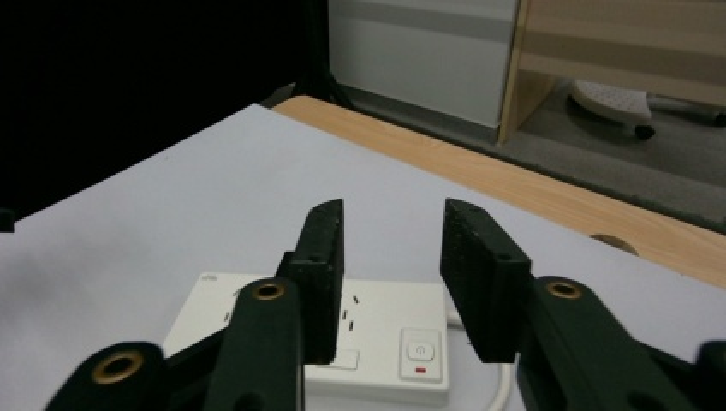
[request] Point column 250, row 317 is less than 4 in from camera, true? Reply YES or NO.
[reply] YES.
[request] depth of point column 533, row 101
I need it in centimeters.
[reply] 162.5 cm.
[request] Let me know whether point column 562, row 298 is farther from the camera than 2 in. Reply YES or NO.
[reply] YES.
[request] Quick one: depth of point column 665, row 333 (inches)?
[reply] 10.9 in.
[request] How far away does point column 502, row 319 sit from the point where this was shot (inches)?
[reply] 3.0 in.
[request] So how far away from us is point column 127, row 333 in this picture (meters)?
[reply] 0.318 m.
